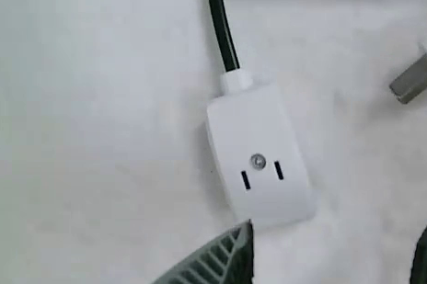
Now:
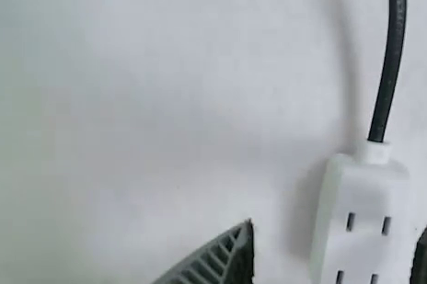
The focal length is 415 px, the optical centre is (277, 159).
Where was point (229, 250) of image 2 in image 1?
on the gripper
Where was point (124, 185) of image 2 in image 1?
out of view
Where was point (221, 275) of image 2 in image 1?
on the gripper
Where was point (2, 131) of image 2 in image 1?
out of view
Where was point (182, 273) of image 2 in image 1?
on the gripper
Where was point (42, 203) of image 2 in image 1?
out of view
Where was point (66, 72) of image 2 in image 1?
out of view
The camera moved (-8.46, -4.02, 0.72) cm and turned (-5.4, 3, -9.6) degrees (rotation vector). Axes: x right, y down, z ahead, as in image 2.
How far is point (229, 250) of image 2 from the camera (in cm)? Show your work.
Match in image 1: it moves with the camera, so can't triangulate
Depth by eye ≈ 11.2 cm
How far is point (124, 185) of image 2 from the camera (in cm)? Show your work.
Match in image 1: out of view, so can't triangulate
Depth by eye ≈ 15.7 cm
